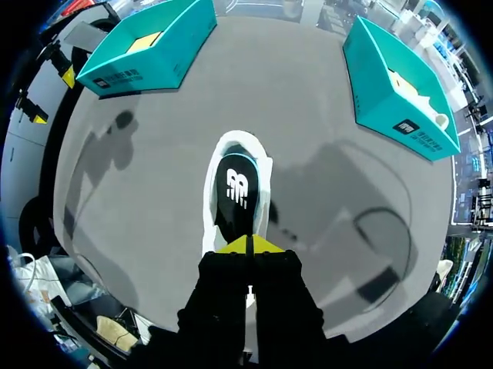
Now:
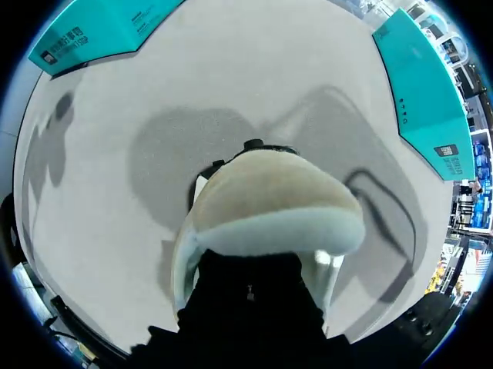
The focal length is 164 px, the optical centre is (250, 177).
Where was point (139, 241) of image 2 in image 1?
[186, 191]
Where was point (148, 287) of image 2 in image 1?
[185, 222]
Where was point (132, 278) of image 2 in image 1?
[176, 217]
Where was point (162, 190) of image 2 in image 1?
[202, 162]
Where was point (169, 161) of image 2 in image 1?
[206, 148]
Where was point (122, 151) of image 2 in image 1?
[179, 144]
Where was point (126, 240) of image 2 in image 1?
[178, 191]
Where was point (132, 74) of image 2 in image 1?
[179, 103]
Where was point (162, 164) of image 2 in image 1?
[202, 149]
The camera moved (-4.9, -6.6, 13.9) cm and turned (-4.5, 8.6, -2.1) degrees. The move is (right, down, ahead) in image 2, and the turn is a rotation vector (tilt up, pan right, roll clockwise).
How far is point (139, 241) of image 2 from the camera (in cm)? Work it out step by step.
In image 1: (186, 191)
Lens distortion: too large to triangulate
Depth ≈ 12.7 cm
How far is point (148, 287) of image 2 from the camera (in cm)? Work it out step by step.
In image 1: (185, 222)
Lens distortion: too large to triangulate
Depth ≈ 12.4 cm
